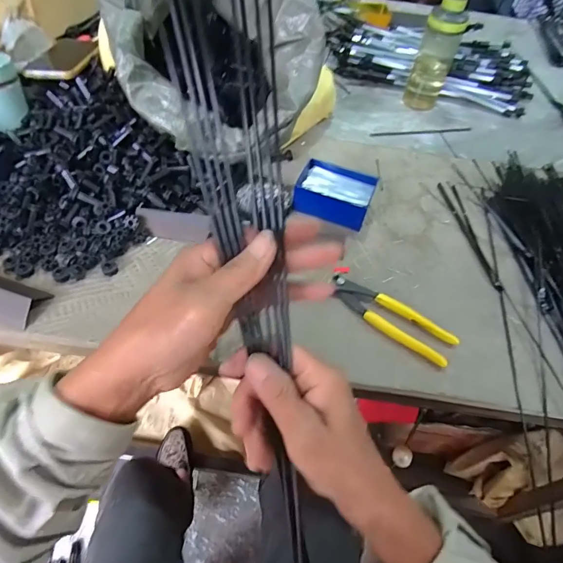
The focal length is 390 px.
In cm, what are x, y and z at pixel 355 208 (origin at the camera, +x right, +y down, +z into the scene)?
(10.6, -10.4, 55.8)

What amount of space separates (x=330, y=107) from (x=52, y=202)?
514mm

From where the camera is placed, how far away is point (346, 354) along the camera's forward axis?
452mm

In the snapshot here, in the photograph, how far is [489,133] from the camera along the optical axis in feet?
2.609

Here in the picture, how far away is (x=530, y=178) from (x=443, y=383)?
40.5 centimetres

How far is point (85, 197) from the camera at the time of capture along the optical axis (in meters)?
0.539

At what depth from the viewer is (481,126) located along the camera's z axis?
0.812 m

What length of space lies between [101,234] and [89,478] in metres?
0.358

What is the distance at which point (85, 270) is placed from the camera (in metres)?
0.480

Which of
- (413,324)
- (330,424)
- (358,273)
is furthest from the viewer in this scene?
(358,273)

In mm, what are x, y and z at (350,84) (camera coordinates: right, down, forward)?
(155, -438, 875)

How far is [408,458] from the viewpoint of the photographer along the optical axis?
0.811 meters

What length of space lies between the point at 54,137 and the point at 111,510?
1.747ft

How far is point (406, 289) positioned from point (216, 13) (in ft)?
1.891

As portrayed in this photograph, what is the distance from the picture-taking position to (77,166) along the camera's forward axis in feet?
1.812

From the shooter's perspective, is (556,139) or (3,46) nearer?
(3,46)

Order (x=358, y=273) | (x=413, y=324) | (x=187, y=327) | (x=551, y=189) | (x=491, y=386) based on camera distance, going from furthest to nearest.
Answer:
(x=551, y=189) > (x=358, y=273) > (x=413, y=324) > (x=491, y=386) > (x=187, y=327)

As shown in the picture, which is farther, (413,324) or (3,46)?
(3,46)

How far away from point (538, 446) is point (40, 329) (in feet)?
3.614

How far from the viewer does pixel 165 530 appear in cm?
53.3

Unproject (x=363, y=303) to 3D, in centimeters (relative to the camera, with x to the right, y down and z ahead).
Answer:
(10.1, 2.7, 48.5)

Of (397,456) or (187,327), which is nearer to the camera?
(187,327)

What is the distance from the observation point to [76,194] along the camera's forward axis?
53.7 cm
